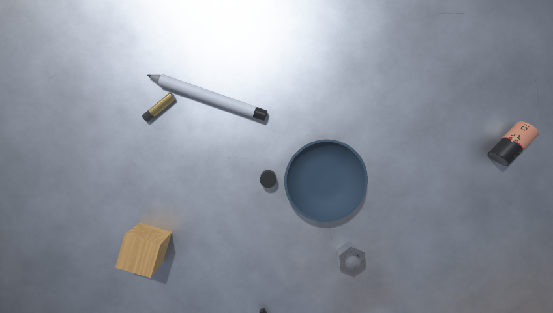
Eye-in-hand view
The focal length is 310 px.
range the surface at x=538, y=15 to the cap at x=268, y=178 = 38.1cm
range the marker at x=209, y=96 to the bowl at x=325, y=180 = 17.4cm
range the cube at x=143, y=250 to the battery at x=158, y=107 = 16.6cm
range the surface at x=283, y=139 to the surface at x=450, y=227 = 24.4cm
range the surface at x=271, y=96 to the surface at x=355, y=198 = 16.0cm
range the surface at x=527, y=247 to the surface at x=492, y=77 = 22.6cm
